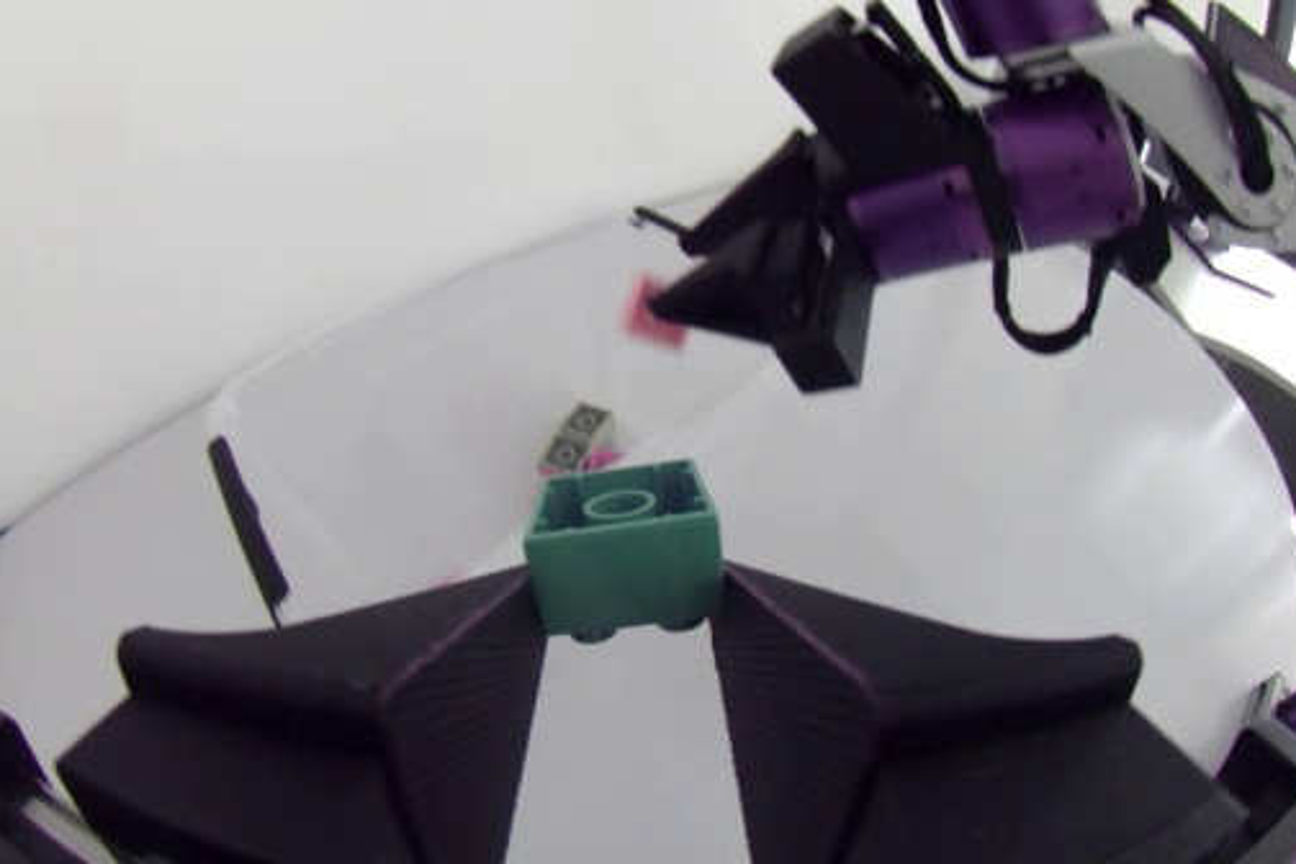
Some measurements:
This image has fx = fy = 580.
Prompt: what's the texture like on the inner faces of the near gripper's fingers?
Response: they're ribbed, with lots of thin lines running along them.

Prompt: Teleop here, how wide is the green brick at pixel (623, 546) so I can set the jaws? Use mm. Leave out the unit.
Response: 32

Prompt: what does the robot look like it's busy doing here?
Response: it looks like robot arms are picking up and handling toy building bricks.

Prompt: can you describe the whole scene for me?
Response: a black two-fingered gripper in the foreground is holding a teal-green toy brick over a pale white surface. a few other small pieces lie beyond it, including a grey one and some pinkish-red ones. another robot arm with purple and black parts reaches in from the upper right.

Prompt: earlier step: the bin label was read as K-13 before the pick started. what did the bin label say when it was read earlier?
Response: the bin label said K-13.

